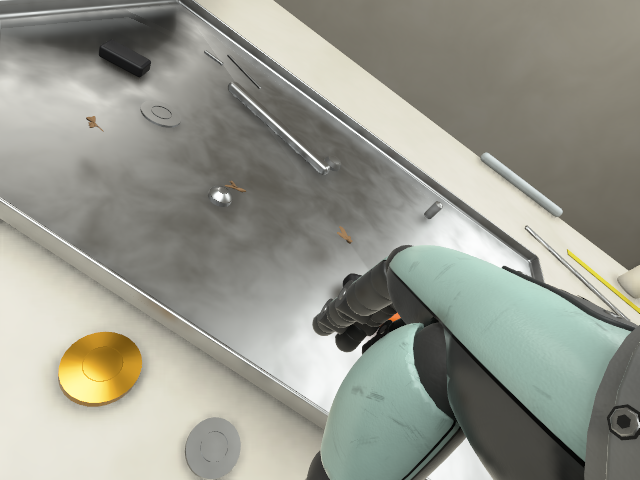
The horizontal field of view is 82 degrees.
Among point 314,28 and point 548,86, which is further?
point 314,28

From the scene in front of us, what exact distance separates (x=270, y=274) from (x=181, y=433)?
187 mm

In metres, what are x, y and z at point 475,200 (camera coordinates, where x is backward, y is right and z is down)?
(-0.924, 0.388, -0.099)

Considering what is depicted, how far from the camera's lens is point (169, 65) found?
0.597m

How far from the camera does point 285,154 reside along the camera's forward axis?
607 millimetres

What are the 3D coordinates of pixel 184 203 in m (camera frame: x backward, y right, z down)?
(-0.433, -0.159, -0.043)

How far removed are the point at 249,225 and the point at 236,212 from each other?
0.024 metres

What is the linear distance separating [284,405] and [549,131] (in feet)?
7.495

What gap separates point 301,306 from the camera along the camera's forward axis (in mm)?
426

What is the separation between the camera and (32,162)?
367 millimetres

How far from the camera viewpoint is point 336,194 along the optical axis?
0.609 metres

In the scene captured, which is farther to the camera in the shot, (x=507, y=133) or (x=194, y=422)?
(x=507, y=133)

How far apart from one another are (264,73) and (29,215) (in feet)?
1.842

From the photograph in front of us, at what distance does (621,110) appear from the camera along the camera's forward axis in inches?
74.98

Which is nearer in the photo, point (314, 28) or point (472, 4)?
point (472, 4)

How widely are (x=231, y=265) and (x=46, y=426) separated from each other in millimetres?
207

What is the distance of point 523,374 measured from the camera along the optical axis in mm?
61

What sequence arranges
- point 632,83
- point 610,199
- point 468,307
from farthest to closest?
point 610,199 > point 632,83 > point 468,307

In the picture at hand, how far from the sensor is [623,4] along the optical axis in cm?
168.4

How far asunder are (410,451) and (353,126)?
2.513 feet

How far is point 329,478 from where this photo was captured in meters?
0.094

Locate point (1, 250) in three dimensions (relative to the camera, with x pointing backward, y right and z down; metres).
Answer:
(-0.309, -0.266, 0.009)

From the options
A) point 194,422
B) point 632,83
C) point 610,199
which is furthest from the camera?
point 610,199
